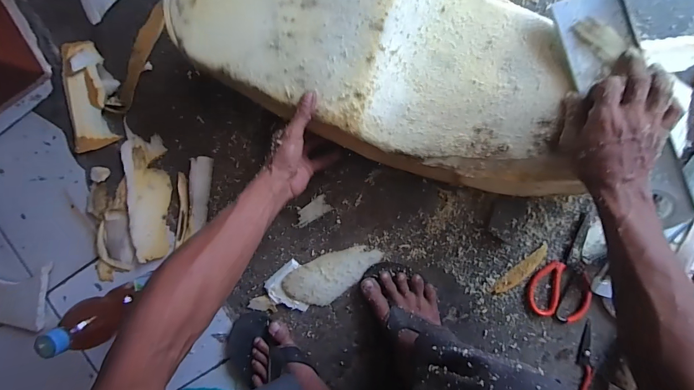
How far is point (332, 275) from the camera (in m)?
0.63
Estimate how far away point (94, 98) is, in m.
0.63
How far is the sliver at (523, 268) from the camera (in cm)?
60.6
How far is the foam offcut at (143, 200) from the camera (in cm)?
64.3
